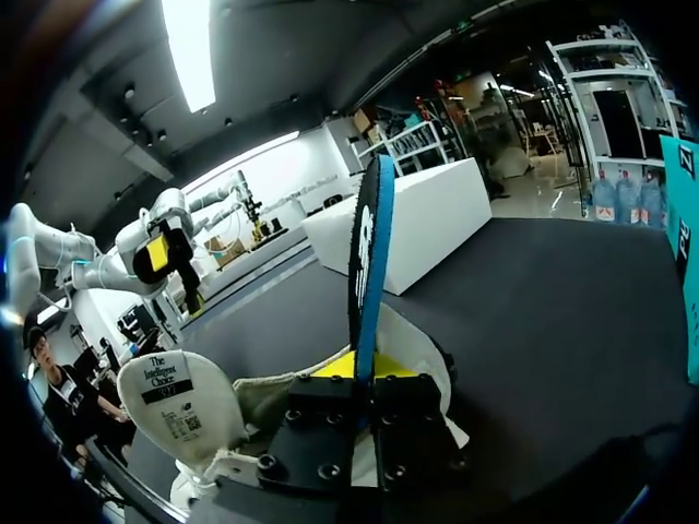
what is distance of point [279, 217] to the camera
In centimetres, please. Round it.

Roughly 389 cm from the viewpoint.

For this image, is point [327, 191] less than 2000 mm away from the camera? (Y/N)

N.

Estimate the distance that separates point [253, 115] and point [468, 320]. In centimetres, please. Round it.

Approximately 531 cm.

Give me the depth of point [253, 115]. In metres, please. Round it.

About 3.61 m from the camera.

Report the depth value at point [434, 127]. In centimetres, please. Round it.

265 cm from the camera.

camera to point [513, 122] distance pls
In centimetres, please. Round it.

Depth: 346 cm.

